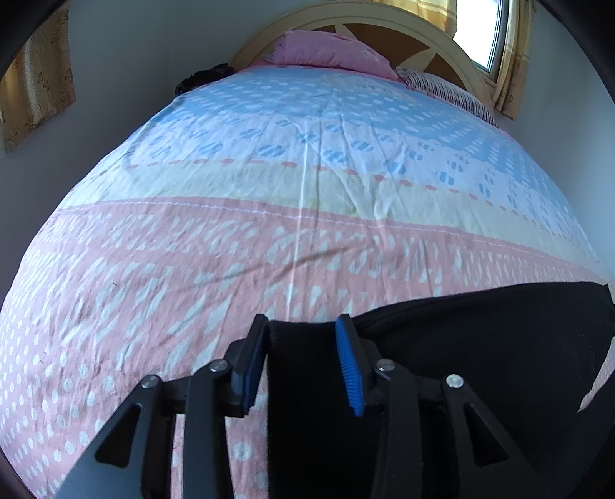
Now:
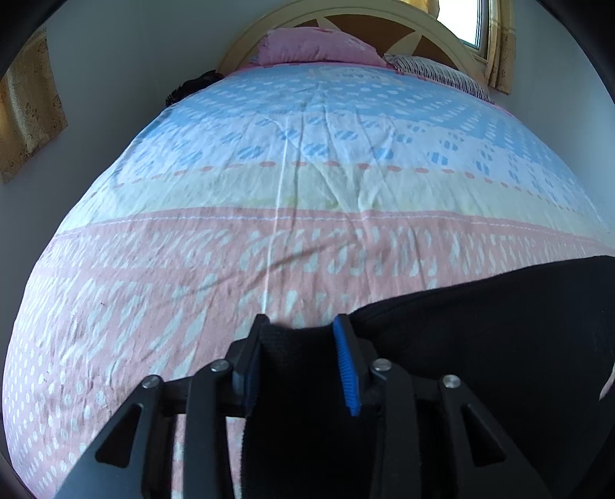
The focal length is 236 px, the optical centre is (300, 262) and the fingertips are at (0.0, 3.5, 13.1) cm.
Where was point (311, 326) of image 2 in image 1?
[329, 320]
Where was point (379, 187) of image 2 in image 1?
[392, 199]
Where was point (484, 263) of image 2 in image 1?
[481, 277]
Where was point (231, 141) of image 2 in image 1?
[251, 136]
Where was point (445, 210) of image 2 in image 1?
[450, 226]
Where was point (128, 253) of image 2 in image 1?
[144, 235]
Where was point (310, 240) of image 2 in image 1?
[334, 241]
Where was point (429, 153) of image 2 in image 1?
[437, 172]
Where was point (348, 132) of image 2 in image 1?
[364, 143]
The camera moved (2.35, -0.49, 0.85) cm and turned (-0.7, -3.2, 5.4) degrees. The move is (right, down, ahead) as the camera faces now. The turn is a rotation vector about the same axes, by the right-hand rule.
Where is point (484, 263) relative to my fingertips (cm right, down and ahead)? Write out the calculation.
Match in image 1: (481, 277)
Lens distortion: too large to triangulate
Depth by eye: about 14.0 cm
Right of the camera: about 14.1 cm
Down from the camera: about 0.1 cm
Offset = (right, down, depth) - fingertips = (14.1, 0.1, 14.0) - (0.0, 3.5, 13.1) = (14.1, -3.4, 0.9) cm
Would the fingertips close on that exact spot? no
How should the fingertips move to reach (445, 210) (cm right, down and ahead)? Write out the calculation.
Match in image 1: (450, 226)
Lens distortion: too large to triangulate
Depth by eye: about 17.2 cm
Right of the camera: about 12.5 cm
Down from the camera: about -4.5 cm
Offset = (right, down, depth) - fingertips = (12.5, -4.5, 17.2) - (0.0, 3.5, 13.1) = (12.5, -8.0, 4.1) cm
Would the fingertips close on that exact spot? no
